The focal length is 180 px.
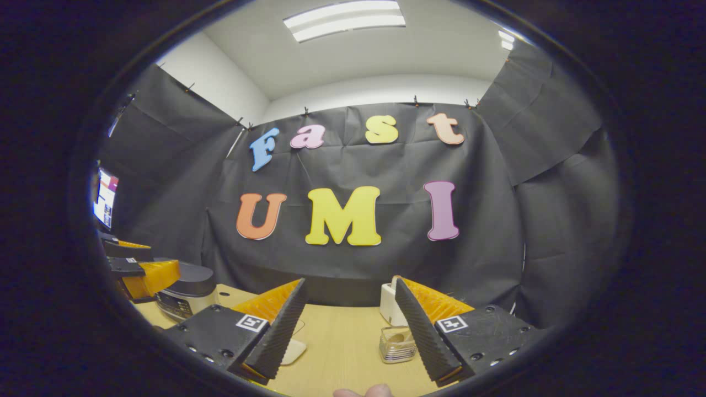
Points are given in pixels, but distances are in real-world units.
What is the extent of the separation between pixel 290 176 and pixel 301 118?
2.072 ft

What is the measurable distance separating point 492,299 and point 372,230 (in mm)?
730

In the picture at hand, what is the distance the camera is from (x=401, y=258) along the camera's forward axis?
743mm

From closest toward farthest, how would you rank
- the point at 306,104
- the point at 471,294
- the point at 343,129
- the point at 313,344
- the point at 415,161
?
the point at 313,344
the point at 471,294
the point at 415,161
the point at 343,129
the point at 306,104

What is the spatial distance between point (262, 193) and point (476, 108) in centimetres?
170.5

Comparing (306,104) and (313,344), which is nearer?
(313,344)

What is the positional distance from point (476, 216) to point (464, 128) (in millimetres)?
659

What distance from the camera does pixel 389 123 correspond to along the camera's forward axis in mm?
999

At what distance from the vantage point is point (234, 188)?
107.0cm

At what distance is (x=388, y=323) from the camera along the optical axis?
1.880 ft

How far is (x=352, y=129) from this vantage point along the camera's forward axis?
1.043m

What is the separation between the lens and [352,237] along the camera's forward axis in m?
0.809

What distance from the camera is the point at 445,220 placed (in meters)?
0.740

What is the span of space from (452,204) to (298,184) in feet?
2.647

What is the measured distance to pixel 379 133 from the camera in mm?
982

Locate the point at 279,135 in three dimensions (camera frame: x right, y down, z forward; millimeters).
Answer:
(-537, -685, 1186)

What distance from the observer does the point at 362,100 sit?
1.796 m

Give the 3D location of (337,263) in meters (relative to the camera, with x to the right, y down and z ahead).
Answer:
(-0.057, 0.247, 0.784)

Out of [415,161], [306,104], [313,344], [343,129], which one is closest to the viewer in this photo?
[313,344]

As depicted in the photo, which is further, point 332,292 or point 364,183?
point 364,183

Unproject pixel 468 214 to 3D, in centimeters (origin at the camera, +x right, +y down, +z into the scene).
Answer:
(55.3, -0.1, 72.8)

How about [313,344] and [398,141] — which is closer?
[313,344]

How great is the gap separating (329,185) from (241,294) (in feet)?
2.752
